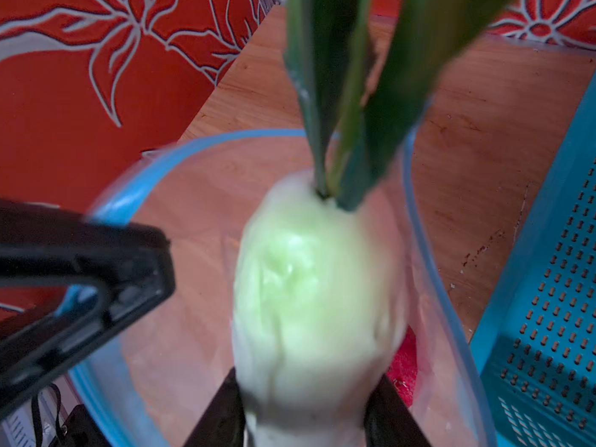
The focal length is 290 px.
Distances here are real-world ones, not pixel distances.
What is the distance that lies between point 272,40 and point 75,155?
404 millimetres

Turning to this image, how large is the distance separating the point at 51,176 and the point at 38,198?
0.129ft

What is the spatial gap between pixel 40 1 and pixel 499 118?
61.9 centimetres

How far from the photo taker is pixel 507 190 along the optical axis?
0.332m

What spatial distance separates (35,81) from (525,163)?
657mm

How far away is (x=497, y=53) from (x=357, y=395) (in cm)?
49.7

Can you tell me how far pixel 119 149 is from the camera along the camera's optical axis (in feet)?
1.745

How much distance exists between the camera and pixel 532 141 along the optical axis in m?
0.340

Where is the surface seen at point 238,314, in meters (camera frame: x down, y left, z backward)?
(0.021, 0.015, -0.071)

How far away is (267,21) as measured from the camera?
1.924 feet

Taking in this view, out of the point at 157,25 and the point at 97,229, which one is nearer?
the point at 97,229

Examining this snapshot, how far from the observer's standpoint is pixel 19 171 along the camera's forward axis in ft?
1.428

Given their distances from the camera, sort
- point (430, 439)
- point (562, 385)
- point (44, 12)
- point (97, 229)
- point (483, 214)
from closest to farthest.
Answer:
1. point (97, 229)
2. point (430, 439)
3. point (562, 385)
4. point (483, 214)
5. point (44, 12)

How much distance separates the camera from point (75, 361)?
6.8 cm

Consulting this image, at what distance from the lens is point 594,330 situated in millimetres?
265

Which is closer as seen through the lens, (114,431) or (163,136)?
(114,431)

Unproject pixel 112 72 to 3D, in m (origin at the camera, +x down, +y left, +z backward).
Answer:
(-0.233, 0.304, -0.473)

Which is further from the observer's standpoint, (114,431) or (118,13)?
(118,13)

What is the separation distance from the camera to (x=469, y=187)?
1.140 ft

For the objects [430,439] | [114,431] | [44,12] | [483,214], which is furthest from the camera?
[44,12]

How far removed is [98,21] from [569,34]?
0.674 m

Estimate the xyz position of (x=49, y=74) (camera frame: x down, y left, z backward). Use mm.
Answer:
(-201, 355, -415)

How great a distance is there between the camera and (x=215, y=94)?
1.846 ft
